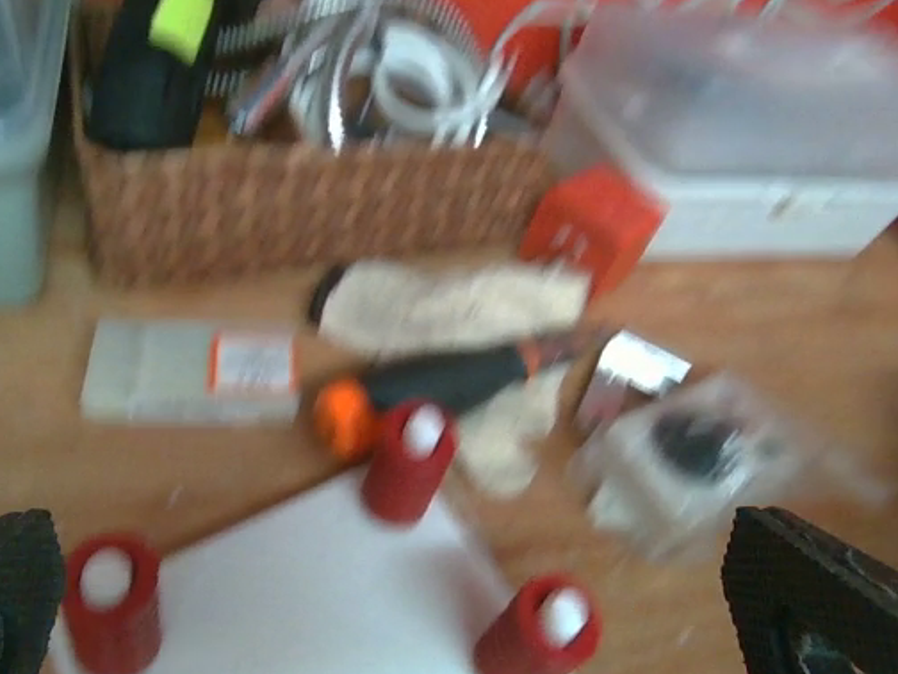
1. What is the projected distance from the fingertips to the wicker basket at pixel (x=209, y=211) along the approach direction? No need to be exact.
26 centimeters
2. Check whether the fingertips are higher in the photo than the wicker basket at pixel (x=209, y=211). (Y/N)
N
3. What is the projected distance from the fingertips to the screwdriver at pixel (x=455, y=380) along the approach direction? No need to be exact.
21 centimeters
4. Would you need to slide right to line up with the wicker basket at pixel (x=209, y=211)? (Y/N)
N
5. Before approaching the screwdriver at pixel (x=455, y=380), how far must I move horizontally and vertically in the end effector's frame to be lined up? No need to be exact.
right by 3 centimeters, then down by 11 centimeters
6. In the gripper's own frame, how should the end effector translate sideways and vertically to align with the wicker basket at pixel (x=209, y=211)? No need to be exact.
left by 9 centimeters, then down by 4 centimeters
